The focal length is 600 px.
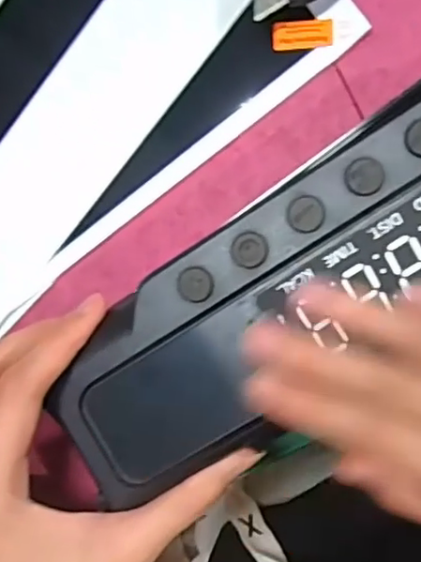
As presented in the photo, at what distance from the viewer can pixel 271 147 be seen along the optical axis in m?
0.237

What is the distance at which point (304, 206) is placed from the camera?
0.651 ft

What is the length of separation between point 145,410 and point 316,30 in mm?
155

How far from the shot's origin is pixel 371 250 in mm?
193

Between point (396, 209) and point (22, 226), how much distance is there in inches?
6.07

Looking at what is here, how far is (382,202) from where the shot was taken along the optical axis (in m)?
0.193

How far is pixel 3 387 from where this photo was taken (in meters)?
0.211

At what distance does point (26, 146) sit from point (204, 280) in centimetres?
10.4

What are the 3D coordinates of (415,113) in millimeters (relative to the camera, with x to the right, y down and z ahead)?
(66, -54, 190)

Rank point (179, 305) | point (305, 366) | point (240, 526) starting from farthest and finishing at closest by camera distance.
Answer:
point (240, 526)
point (179, 305)
point (305, 366)

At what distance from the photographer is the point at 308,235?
19.9 cm

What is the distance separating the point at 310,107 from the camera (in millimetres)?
233

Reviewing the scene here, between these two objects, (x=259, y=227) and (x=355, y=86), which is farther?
(x=355, y=86)

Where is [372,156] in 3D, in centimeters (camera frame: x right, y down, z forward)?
(5.3, -4.0, 19.4)

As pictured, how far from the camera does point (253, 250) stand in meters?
0.203

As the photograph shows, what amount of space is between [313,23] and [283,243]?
90mm

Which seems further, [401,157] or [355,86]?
[355,86]

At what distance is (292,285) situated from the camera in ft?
0.653

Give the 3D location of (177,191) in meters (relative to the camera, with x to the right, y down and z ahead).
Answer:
(-0.013, -0.035, 0.242)

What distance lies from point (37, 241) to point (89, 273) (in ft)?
0.096

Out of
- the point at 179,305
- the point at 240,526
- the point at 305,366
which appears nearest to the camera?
the point at 305,366

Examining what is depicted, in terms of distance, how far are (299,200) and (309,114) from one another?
51mm

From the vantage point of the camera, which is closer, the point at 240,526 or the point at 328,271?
the point at 328,271
